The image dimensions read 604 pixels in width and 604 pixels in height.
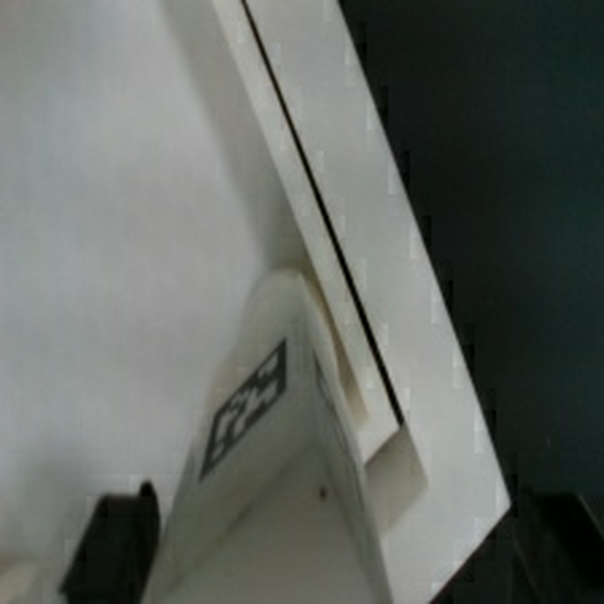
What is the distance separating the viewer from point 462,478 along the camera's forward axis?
13.6 cm

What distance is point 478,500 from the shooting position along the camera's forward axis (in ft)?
0.45

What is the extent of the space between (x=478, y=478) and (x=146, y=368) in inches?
4.51

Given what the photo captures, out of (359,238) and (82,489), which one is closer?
(359,238)

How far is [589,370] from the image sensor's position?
0.16 meters

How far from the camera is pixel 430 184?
152 millimetres

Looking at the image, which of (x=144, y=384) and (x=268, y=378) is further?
(x=144, y=384)

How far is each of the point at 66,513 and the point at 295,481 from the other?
13.3cm

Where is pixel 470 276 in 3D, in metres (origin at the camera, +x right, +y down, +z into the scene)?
(0.060, -0.004, 0.157)

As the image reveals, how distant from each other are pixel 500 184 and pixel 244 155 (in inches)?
3.59

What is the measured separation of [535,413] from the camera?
0.16 meters

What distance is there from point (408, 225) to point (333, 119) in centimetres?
2.8

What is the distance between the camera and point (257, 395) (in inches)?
3.53

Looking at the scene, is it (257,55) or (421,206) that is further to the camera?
(421,206)

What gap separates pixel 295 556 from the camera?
2.46 inches

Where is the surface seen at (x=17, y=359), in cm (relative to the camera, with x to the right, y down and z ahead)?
(-10.2, 1.2, 15.0)

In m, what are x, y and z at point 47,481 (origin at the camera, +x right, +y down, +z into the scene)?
(-0.094, 0.038, 0.156)

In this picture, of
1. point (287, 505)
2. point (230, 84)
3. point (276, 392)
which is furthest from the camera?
point (230, 84)

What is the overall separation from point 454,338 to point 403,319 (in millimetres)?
16

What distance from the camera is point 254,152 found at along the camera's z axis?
146mm

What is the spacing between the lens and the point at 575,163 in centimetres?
15.3

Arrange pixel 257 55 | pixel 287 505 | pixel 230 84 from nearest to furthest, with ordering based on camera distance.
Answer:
pixel 287 505 < pixel 257 55 < pixel 230 84
